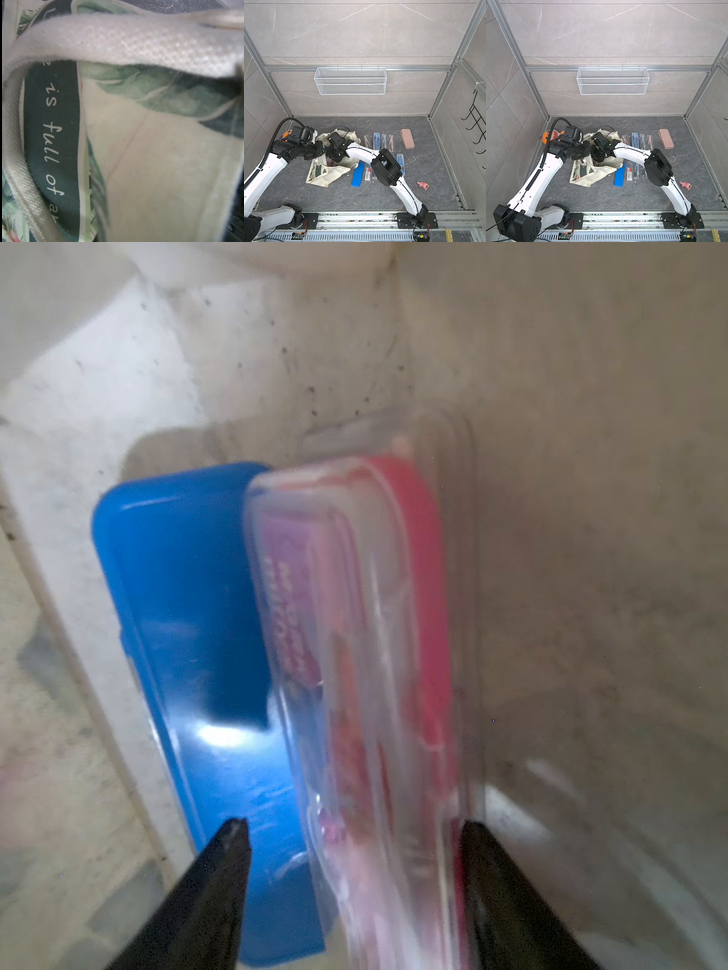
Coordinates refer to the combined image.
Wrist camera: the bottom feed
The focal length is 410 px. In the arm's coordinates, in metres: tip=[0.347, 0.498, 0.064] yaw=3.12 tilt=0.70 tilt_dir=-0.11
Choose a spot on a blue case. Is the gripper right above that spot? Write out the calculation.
Blue case: at (186, 620)
Spot straight below the gripper: (367, 838)
Gap right in the image ~ -0.047 m
Gap up in the image ~ 0.042 m
Image right, in the arm's axes = (cos(yaw), sin(yaw)) = (cos(3.12), sin(3.12)) = (-1.000, 0.022)
Image up, in the arm's axes = (-sin(yaw), cos(yaw)) = (-0.022, -1.000)
Move = gap right * image right + gap up * image up = -0.047 * (-1.000, 0.022) + 0.042 * (-0.022, -1.000) = (0.046, -0.043) m
Goal = tip + move = (0.347, 0.498) + (0.046, -0.043) = (0.393, 0.455) m
Length of the move = sqrt(0.046**2 + (-0.043)**2) = 0.063 m
Lined up (within 0.02 m)? 0.063 >= 0.02, so no
